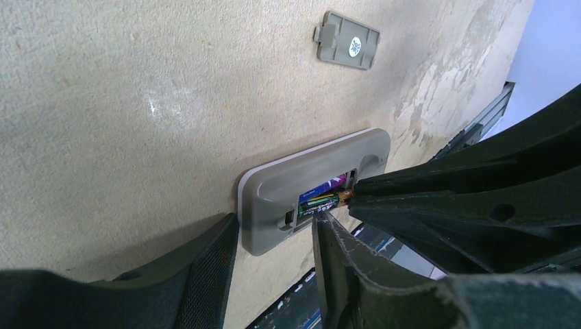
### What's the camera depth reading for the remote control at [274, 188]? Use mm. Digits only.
143

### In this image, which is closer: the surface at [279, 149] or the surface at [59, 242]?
surface at [59, 242]

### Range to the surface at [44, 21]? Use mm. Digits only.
76

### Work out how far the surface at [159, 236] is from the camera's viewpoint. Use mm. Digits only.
126

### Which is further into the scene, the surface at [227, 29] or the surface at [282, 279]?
surface at [282, 279]

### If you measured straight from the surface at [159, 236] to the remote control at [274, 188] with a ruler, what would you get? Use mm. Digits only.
55

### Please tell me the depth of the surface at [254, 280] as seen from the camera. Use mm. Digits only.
191

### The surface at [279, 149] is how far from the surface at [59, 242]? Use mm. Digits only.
101

